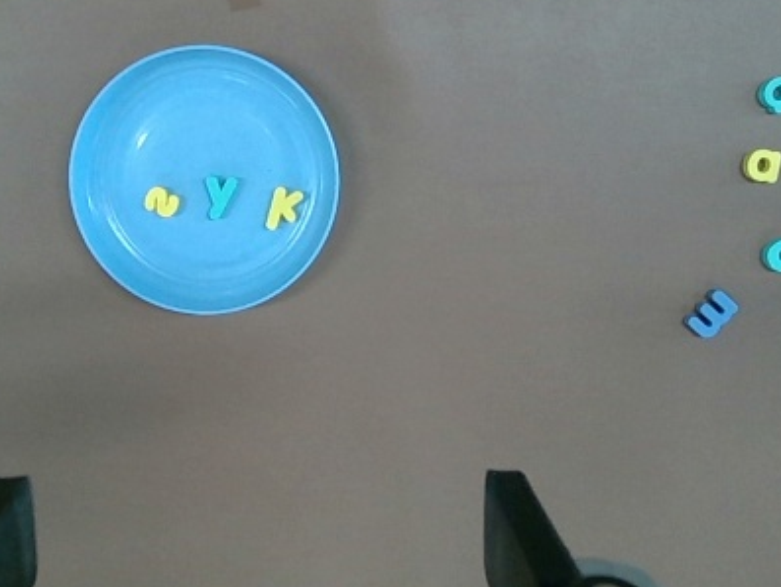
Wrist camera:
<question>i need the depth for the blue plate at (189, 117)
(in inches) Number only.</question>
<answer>22.6</answer>
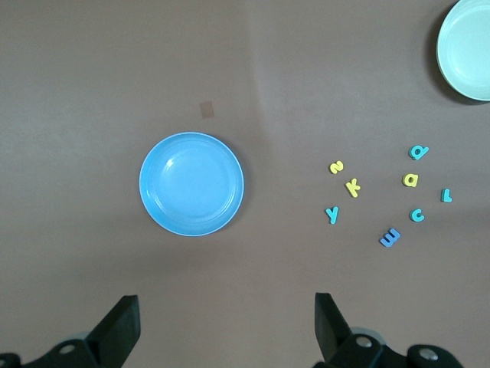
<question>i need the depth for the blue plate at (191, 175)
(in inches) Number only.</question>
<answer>22.8</answer>
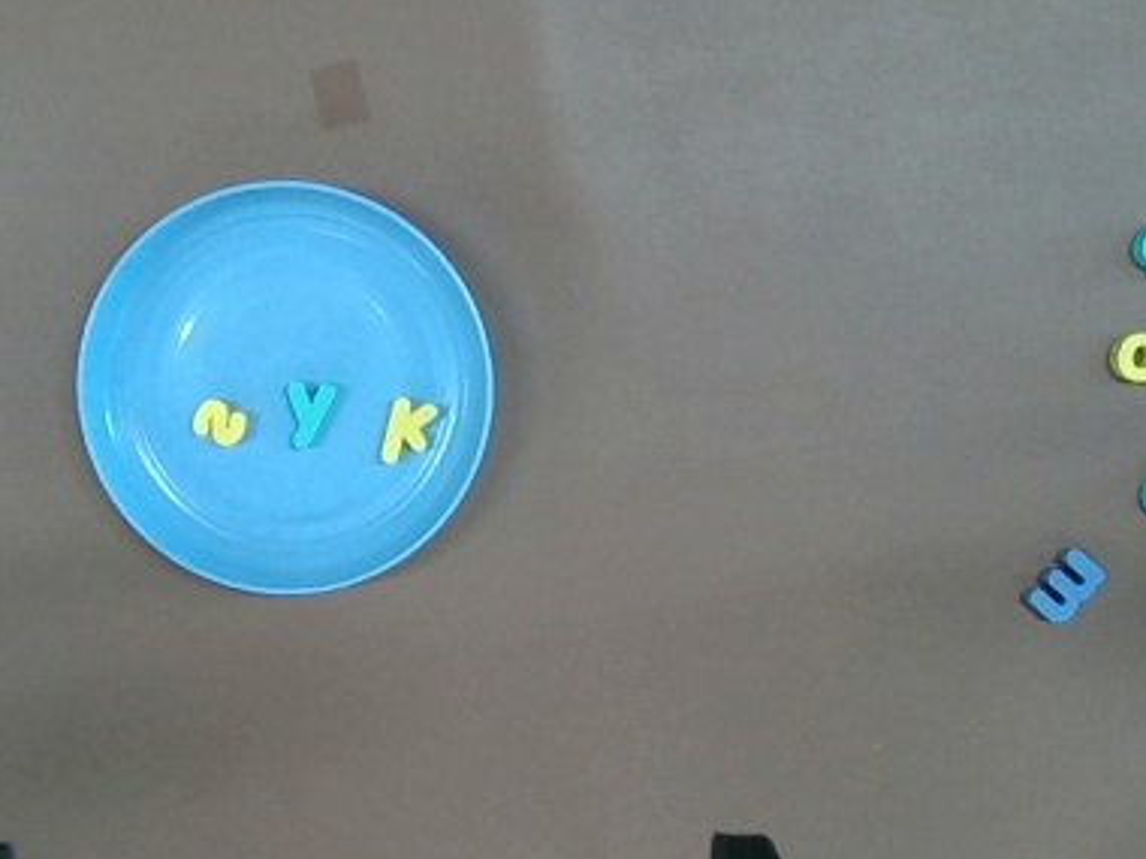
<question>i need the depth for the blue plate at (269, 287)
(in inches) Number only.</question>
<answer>22.5</answer>
